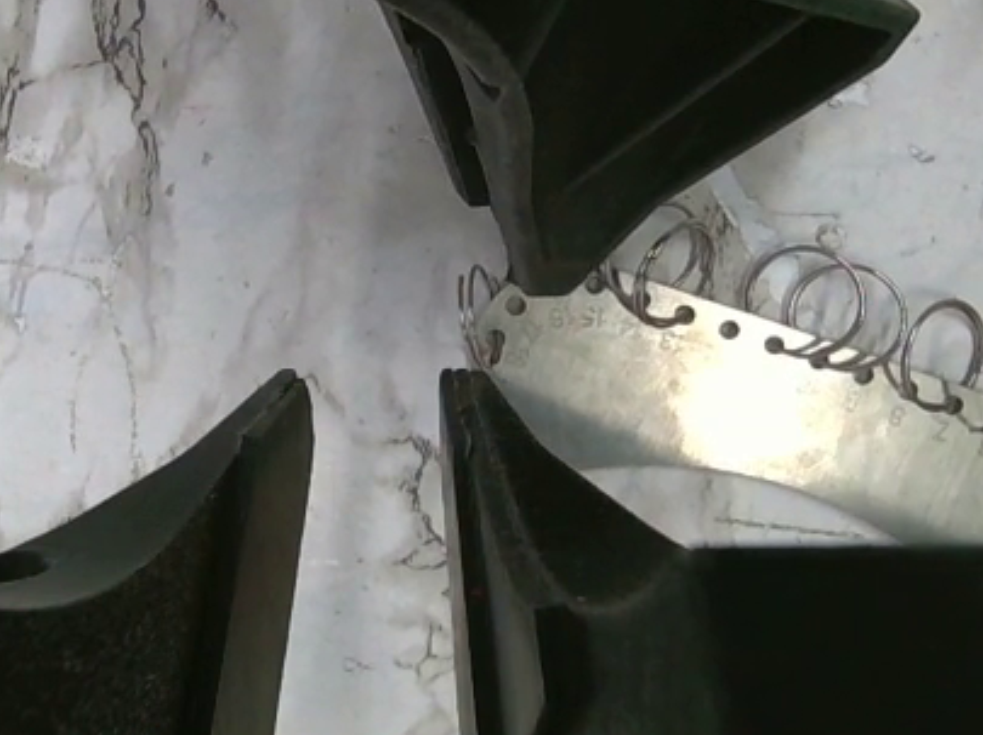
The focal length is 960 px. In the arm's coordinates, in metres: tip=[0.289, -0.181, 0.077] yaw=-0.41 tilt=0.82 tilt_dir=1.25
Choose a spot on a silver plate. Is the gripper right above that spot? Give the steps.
Silver plate: pixel (610, 389)
Going straight down, the gripper lands at: (412, 341)
Offset right in the picture ≈ 0.043 m
Offset up in the picture ≈ -0.011 m
Picture right, in the arm's axes = (cos(yaw), sin(yaw)) = (cos(-0.41), sin(-0.41)) = (0.917, -0.399)
Picture up, in the arm's axes = (-sin(yaw), cos(yaw)) = (0.399, 0.917)
Move = offset right × picture right + offset up × picture up = 0.043 × (0.917, -0.399) + (-0.011) × (0.399, 0.917) = (0.035, -0.027) m
Goal = tip + move = (0.289, -0.181) + (0.035, -0.027) = (0.324, -0.208) m
Length of the move = √(0.035² + (-0.027)²) = 0.044 m
Lined up (within 0.02 m)? 0.044 ≥ 0.02, so no
